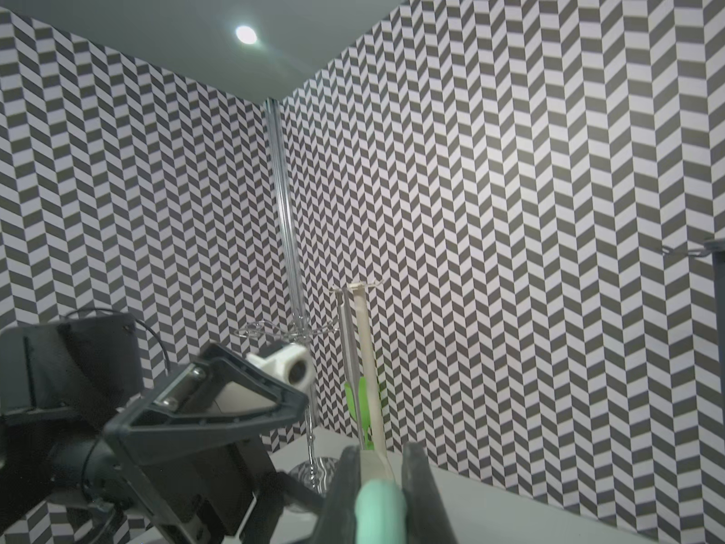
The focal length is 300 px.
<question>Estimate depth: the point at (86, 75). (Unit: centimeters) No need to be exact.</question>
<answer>Looks like 62 cm.</answer>
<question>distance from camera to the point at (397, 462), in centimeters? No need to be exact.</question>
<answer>Approximately 69 cm.</answer>
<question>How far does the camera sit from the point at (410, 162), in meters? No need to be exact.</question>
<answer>That's 0.65 m.</answer>
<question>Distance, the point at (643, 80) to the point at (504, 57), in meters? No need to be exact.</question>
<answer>Estimated: 0.20 m.</answer>
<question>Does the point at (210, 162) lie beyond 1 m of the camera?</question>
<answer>No</answer>
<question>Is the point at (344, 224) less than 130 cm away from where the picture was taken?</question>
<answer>Yes</answer>
